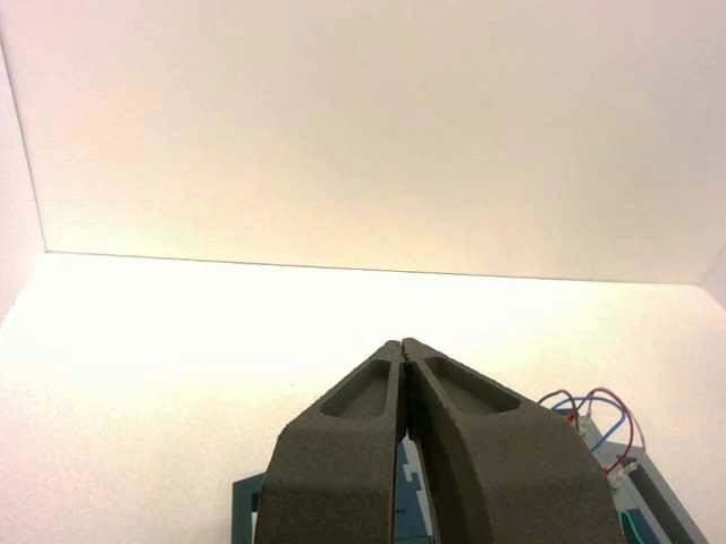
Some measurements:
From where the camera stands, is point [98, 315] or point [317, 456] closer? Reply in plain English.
Should be point [317, 456].

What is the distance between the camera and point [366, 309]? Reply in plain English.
Estimated at 67.7 centimeters.

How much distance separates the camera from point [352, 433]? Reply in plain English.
Looks like 8.2 centimeters.

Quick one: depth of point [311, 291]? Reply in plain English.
Looks like 69.1 centimeters.

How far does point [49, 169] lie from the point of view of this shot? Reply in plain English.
61.5 centimeters, roughly.

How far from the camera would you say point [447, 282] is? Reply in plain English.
Depth: 75.1 centimeters.

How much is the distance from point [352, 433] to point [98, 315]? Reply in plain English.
Around 61.0 centimeters.

